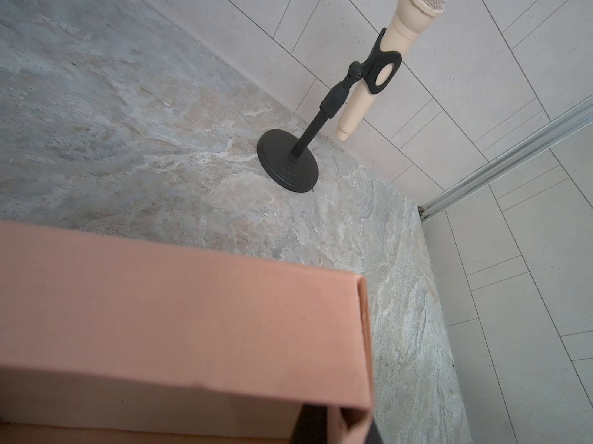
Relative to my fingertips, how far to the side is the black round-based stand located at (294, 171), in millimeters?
53 to the left
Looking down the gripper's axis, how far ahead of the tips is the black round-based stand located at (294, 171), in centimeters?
35.2
